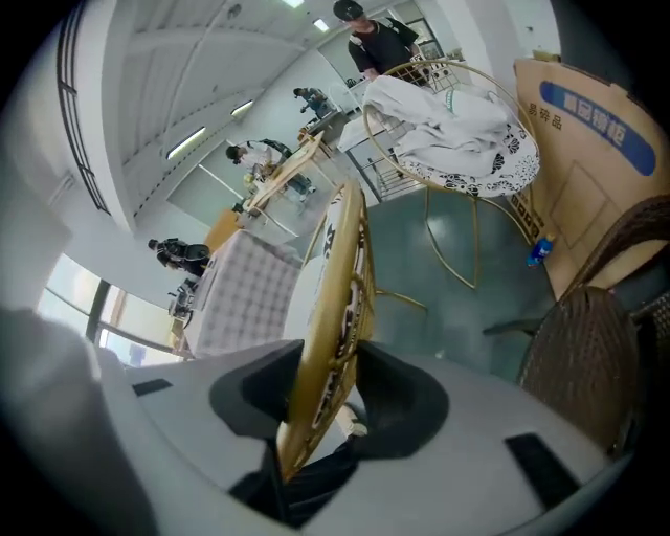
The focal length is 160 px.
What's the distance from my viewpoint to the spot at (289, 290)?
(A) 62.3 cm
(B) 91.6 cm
B
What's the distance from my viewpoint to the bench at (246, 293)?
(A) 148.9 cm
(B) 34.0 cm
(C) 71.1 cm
C
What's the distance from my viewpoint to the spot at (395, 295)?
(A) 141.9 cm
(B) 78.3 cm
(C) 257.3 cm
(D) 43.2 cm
B
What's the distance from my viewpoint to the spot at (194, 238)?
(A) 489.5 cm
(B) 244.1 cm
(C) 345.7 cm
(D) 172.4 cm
C
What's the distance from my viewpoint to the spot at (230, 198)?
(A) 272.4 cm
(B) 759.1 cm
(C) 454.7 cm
C
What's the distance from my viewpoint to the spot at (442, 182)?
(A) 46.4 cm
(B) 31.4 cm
B
